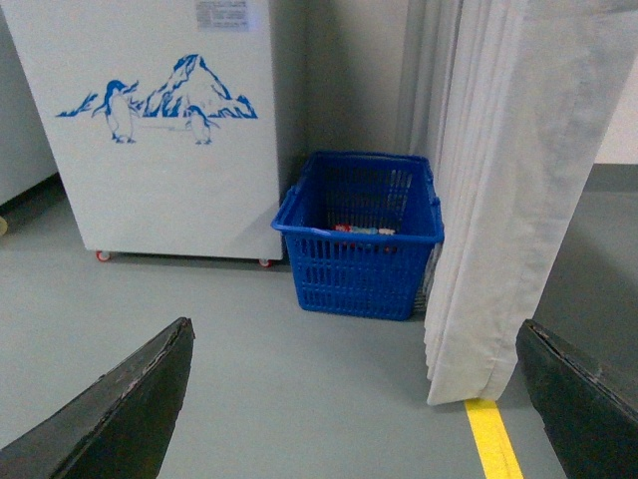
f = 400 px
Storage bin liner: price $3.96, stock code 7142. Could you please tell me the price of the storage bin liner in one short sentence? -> The storage bin liner costs $3.96.
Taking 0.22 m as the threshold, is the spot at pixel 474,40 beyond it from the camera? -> Yes.
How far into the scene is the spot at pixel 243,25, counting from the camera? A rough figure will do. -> Roughly 0.70 m.
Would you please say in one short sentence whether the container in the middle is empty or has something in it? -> It has a few small items in it.
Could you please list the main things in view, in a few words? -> Blue crate, white cabinet, pale column, yellow floor stripe
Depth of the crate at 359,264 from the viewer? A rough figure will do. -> Depth: 0.79 m.
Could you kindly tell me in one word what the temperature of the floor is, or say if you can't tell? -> Unknown
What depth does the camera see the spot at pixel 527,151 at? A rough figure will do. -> The camera is 0.43 m from the spot at pixel 527,151.
